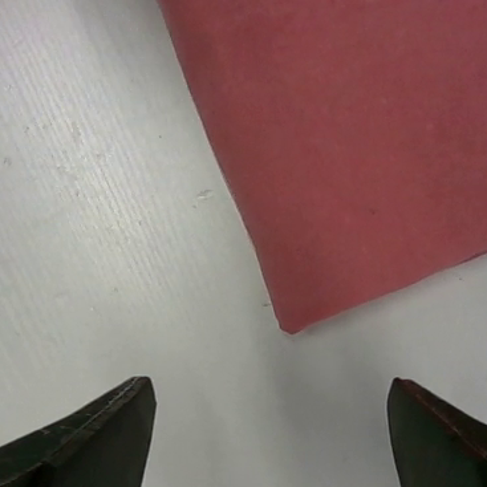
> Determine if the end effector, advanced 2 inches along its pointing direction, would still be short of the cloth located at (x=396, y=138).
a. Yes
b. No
a
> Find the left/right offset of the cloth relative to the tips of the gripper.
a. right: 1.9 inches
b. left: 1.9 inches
a
